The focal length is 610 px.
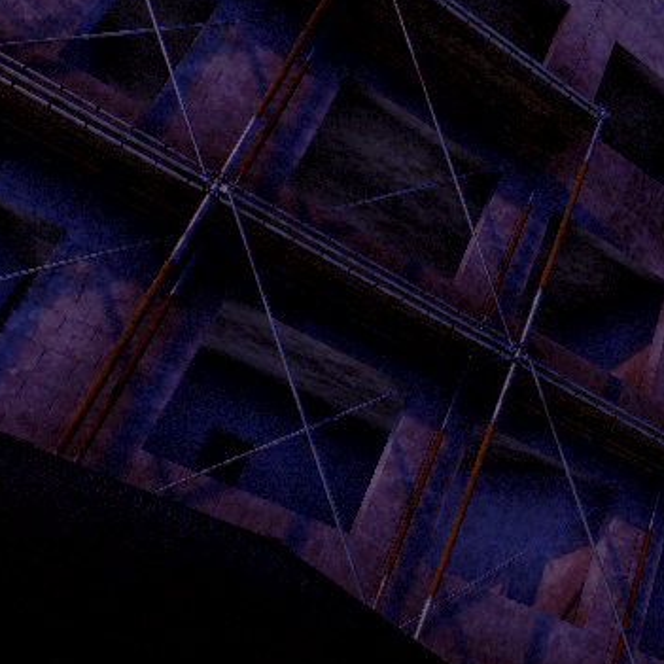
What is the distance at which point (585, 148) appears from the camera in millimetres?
10437

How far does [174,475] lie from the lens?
781cm

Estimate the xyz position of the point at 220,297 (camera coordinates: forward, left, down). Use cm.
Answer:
(837, 140, -43)

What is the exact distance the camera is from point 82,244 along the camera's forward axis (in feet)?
26.6

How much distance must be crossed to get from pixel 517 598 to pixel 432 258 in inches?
312

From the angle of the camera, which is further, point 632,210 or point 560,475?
point 560,475

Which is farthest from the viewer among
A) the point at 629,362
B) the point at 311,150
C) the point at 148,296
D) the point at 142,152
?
the point at 311,150

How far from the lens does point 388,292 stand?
7.06 metres

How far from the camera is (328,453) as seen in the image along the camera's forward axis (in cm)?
1634

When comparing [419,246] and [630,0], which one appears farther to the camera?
[419,246]

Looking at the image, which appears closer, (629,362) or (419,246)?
(629,362)

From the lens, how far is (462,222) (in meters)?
12.7

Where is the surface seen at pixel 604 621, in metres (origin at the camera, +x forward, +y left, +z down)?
(8.73, -4.25, 4.55)

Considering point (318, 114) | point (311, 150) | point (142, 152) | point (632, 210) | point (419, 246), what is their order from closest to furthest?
point (142, 152)
point (318, 114)
point (632, 210)
point (311, 150)
point (419, 246)

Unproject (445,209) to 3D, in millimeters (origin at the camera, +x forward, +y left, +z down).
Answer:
(12502, -2404, -2546)

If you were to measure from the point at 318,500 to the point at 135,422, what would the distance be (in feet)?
29.8

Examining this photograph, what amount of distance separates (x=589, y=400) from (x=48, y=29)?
8373 mm

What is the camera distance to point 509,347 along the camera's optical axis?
729 centimetres

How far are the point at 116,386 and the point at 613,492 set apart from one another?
302 inches

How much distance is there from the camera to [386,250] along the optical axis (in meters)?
9.09

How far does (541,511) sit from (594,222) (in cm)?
590

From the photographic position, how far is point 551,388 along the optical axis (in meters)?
8.05

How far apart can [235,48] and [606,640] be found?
10442 millimetres
